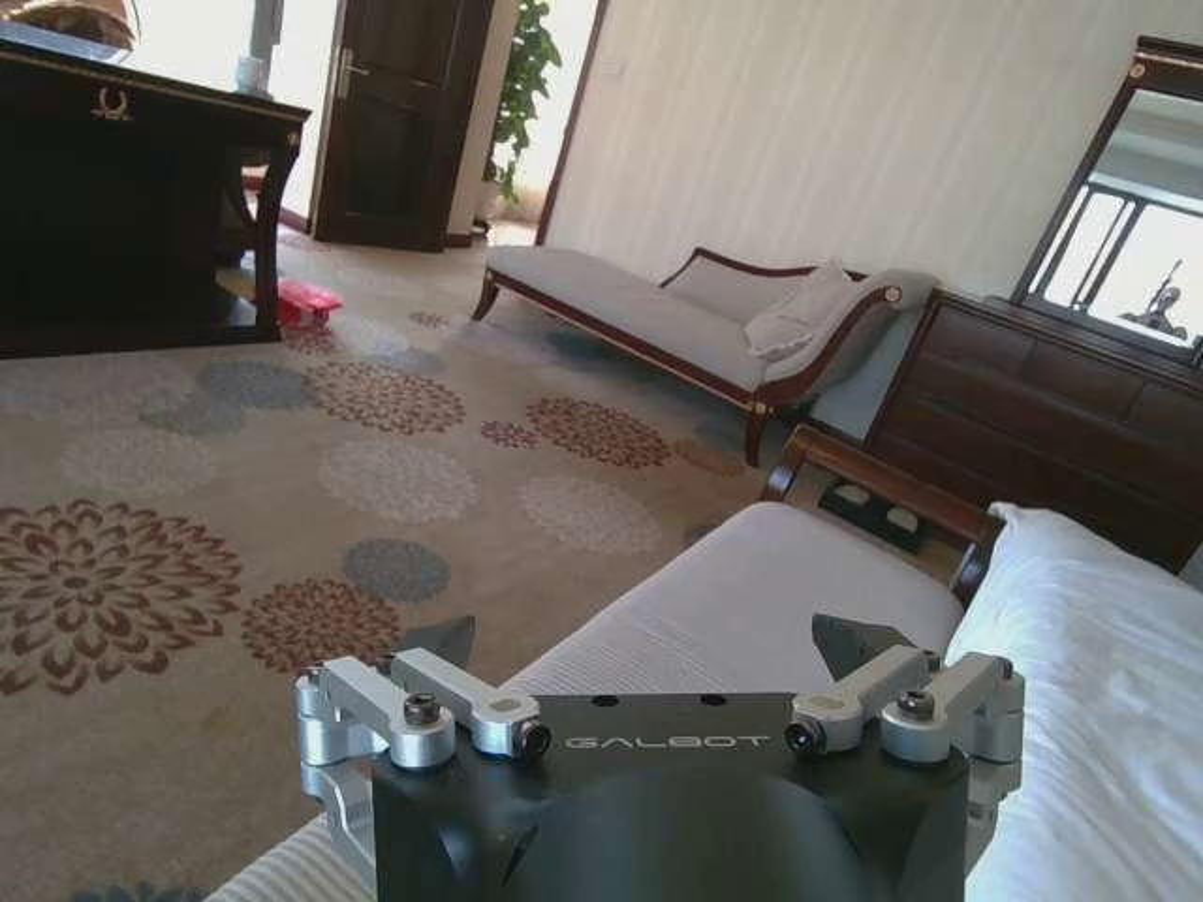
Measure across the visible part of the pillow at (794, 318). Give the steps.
Physical span ≈ 51.1 cm
Endpoints: (751, 352), (848, 278)
Apparent span = √((848 − 751)² + (352 − 278)²) = 122 px
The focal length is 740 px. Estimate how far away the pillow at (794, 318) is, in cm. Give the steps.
Depth = focal length × physical span / apparent span = 740 × 51.1 / 122 = 310.0 cm
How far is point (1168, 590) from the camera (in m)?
1.23
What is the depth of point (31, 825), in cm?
100.5
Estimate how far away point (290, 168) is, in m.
2.39
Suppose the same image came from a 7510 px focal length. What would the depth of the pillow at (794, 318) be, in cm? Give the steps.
Depth = focal length × physical span / apparent span = 7510 × 51.1 / 122 = 3145.6 cm
